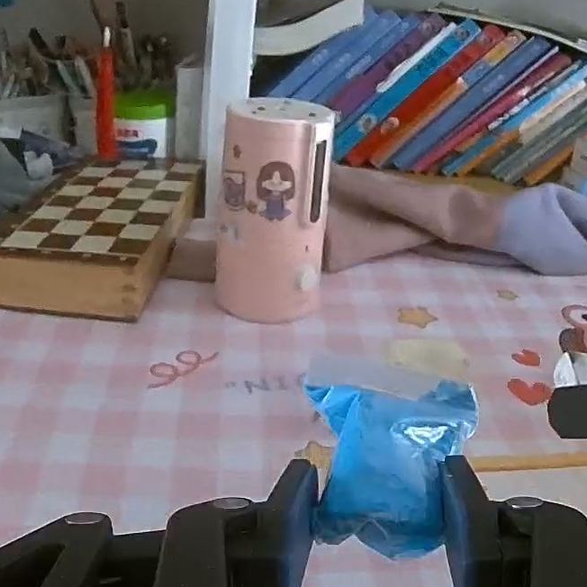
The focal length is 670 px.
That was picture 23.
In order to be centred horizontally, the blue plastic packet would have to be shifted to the left.
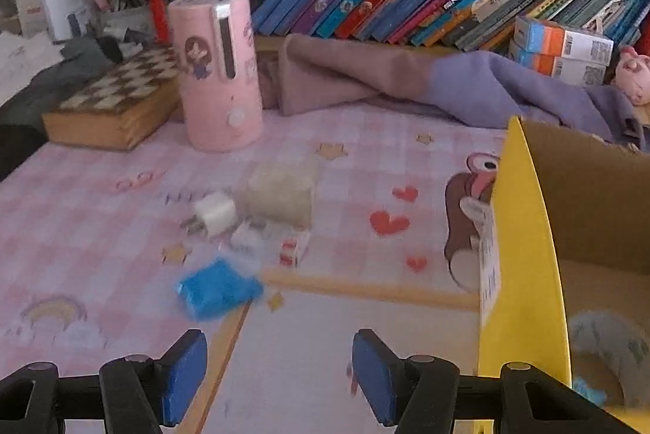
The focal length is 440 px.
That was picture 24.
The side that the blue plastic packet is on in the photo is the left.
